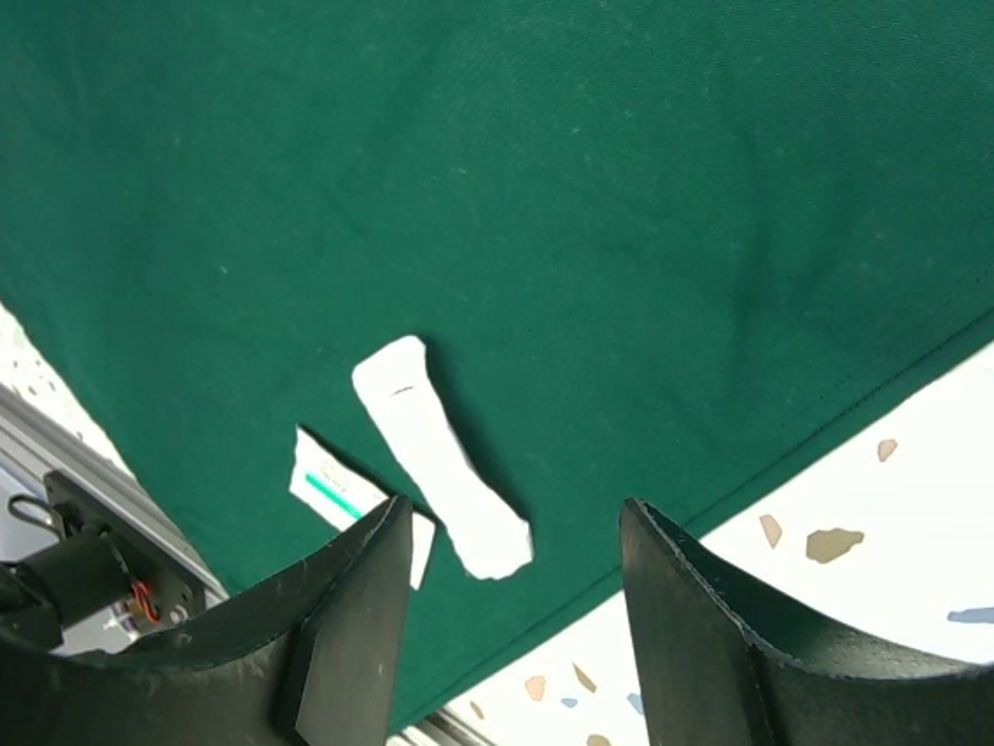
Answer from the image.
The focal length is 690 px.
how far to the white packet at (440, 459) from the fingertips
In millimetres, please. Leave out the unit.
148
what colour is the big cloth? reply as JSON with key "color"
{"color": "green"}
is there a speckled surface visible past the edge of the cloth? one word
Yes
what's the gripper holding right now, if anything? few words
nothing, it's empty
